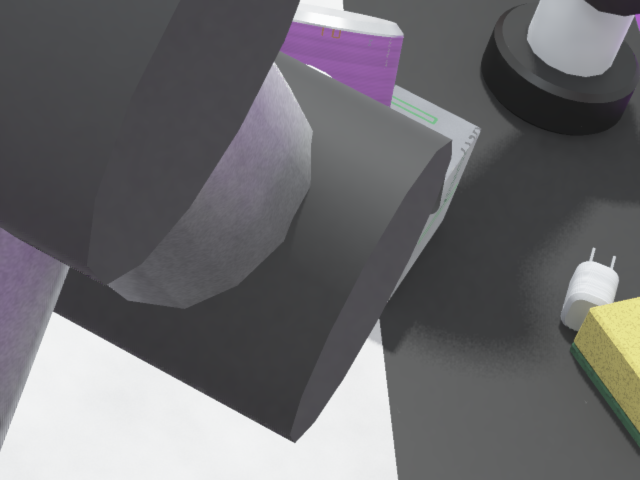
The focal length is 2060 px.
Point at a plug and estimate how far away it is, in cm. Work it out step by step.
Position in the image: (588, 291)
Endpoints: (576, 330), (602, 265)
Span in the image = √((602 - 576)² + (330 - 265)²) = 70 px
Actual span ≈ 4.0 cm
Distance = focal length · actual span / span in the image = 2060 · 4.0 / 70 = 117.7 cm
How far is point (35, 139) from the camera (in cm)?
41.2
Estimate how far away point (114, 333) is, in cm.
64.1
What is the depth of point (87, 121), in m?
0.406
